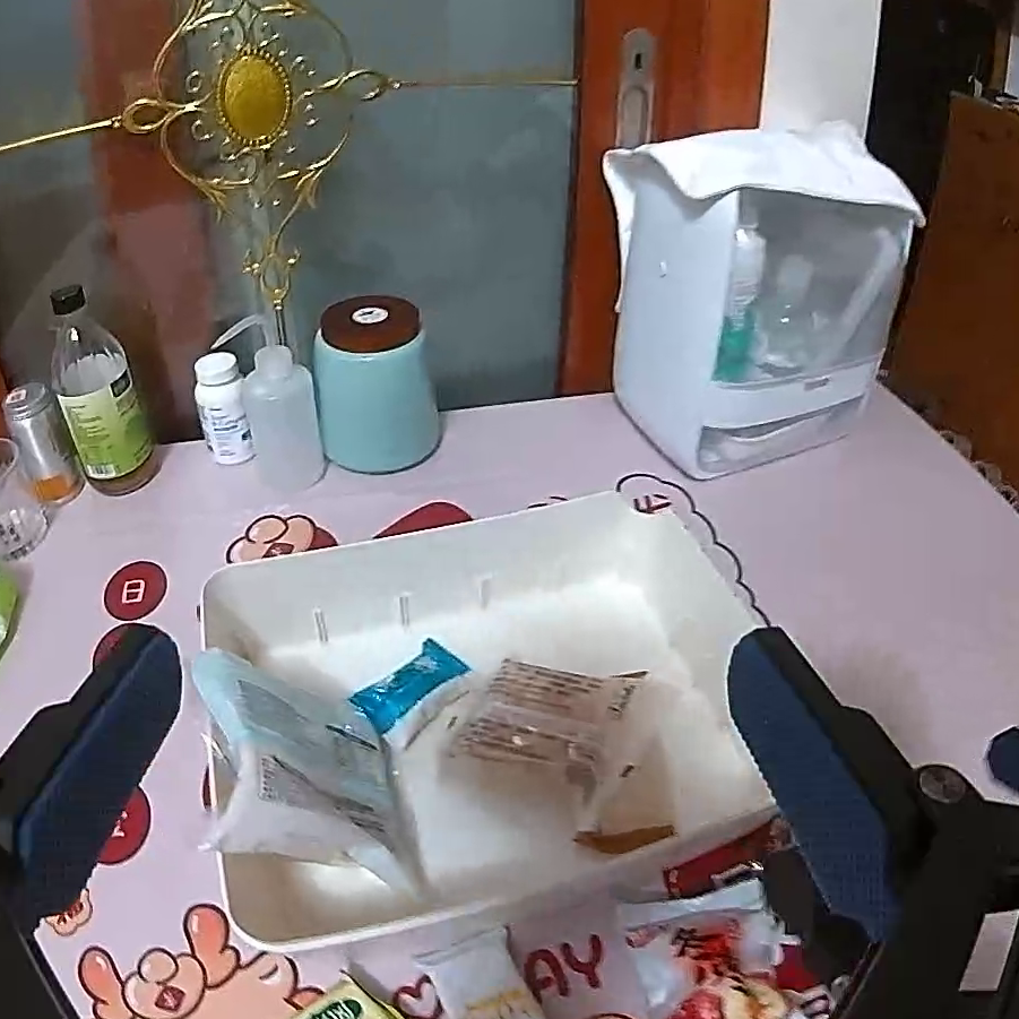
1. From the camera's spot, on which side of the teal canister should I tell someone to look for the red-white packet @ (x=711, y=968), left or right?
right
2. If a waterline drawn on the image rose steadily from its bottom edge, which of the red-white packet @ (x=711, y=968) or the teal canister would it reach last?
the teal canister
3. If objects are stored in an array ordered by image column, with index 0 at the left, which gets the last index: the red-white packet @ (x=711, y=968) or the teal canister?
the red-white packet
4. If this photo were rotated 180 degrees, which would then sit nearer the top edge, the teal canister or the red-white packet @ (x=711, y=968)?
the red-white packet
